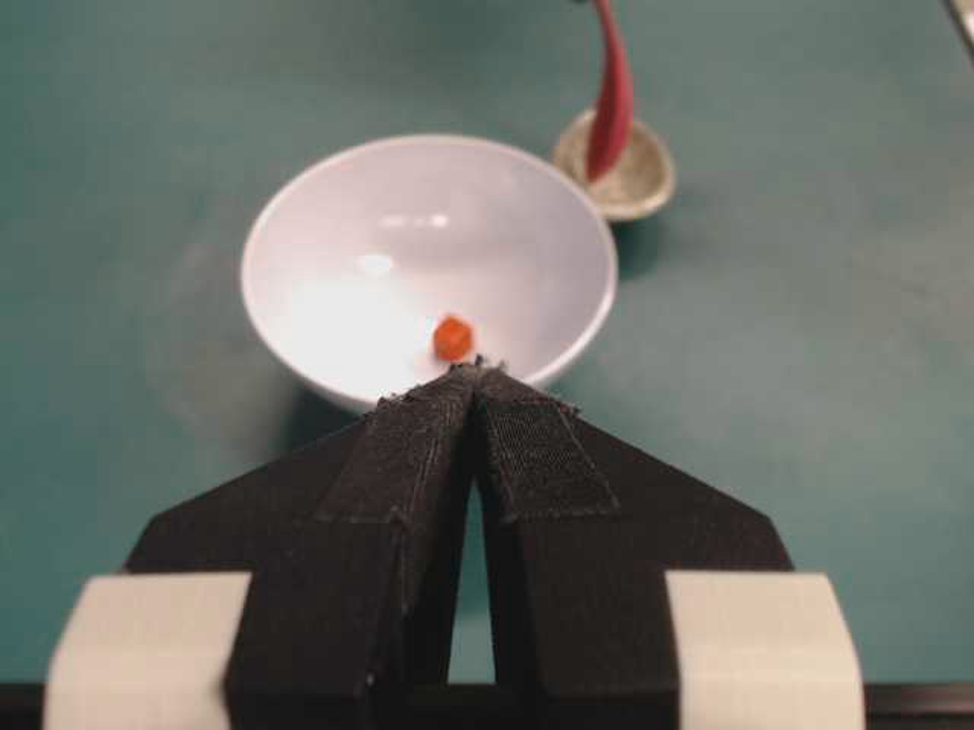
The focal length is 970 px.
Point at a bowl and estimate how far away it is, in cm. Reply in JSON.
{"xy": [352, 245], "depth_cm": 27.2}
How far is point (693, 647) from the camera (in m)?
0.065
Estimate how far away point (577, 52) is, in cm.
36.6
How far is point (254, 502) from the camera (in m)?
0.082
